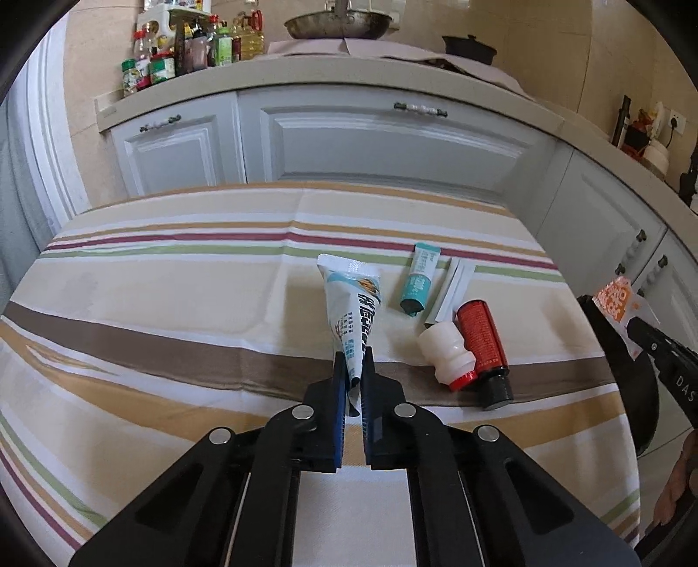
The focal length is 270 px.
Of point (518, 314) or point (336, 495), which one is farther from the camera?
point (518, 314)

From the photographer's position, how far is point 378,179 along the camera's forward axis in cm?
60.3

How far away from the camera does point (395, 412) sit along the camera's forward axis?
0.075m

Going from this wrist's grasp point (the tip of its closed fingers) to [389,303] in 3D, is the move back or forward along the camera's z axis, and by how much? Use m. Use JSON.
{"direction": "forward", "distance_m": 0.059}

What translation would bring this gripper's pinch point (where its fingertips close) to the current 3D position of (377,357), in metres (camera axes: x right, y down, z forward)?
(0.015, 0.005, 0.028)

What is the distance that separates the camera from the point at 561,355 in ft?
0.534

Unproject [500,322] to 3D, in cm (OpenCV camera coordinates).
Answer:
(11.4, 2.3, 18.3)

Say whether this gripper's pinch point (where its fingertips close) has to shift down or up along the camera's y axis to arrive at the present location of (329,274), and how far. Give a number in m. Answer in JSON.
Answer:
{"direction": "up", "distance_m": 0.045}

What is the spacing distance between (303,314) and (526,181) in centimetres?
73.8

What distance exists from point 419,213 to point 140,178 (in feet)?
2.330

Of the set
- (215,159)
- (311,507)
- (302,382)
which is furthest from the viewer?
(215,159)

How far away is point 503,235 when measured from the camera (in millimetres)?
274

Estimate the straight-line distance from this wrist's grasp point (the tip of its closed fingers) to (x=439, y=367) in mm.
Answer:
50

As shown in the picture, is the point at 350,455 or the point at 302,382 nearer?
the point at 350,455

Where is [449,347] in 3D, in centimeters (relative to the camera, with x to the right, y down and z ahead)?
(5.4, 3.1, 14.1)

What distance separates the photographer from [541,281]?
0.223 meters

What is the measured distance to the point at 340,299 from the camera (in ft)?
0.450

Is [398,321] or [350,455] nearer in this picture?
[350,455]

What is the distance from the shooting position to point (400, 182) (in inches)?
24.02

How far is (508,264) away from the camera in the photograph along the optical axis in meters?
0.234

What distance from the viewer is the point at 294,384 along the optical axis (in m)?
0.142

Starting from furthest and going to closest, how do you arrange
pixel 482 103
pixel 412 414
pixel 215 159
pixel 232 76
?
1. pixel 215 159
2. pixel 482 103
3. pixel 232 76
4. pixel 412 414

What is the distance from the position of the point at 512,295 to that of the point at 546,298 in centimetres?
4.5

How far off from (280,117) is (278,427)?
1.944ft

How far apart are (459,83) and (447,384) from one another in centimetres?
58.2

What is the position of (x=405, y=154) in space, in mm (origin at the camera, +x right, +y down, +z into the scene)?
(122, -320, 551)

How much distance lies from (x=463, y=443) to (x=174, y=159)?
0.727 meters
